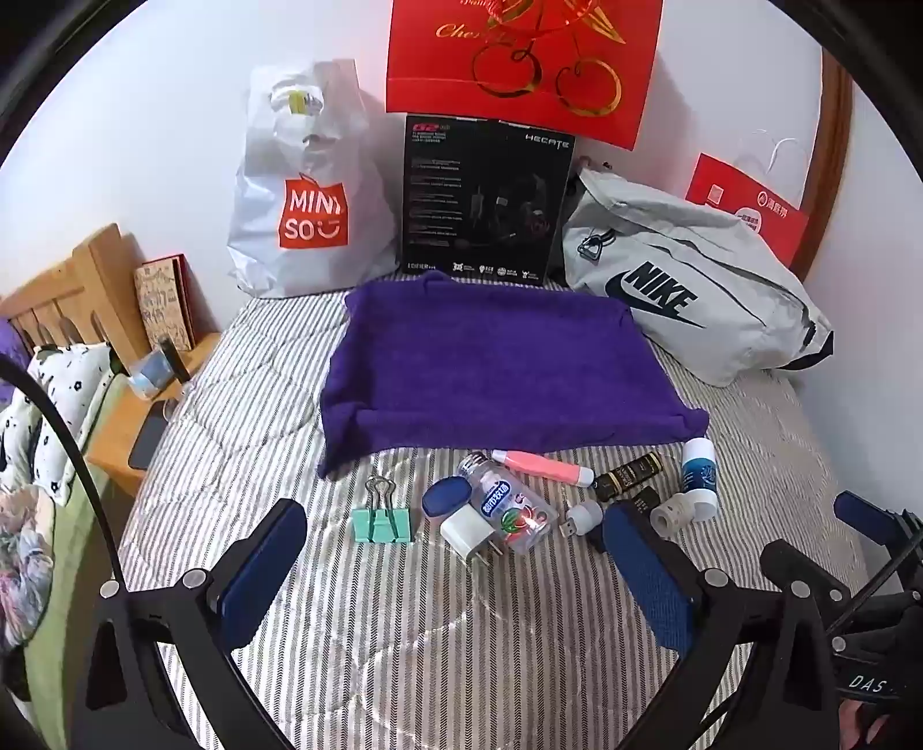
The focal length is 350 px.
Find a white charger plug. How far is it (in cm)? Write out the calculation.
Location: (465, 534)
Opposite edges: (450, 515), (480, 546)
Span in pixels = √((480 − 450)² + (546 − 515)²) = 43 px
Real span ≈ 2.9 cm
Distance = focal length × real span ÷ span in pixels = 350 × 2.9 ÷ 43 = 23.6 cm
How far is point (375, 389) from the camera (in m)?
0.332
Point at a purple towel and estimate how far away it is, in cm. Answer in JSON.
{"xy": [496, 370], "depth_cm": 36.2}
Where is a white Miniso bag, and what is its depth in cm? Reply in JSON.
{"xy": [306, 197], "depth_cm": 32.3}
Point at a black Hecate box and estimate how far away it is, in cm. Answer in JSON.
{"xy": [482, 202], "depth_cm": 40.5}
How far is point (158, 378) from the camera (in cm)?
51.0
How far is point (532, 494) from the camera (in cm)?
23.4
